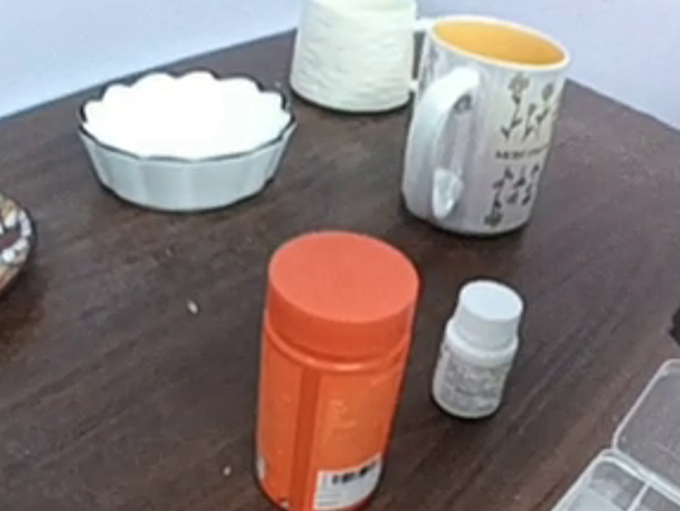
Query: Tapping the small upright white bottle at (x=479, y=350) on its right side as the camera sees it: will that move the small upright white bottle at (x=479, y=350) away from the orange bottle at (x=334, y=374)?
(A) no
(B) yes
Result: (A) no
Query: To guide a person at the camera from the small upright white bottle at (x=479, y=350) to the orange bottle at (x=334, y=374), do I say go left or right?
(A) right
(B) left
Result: (B) left
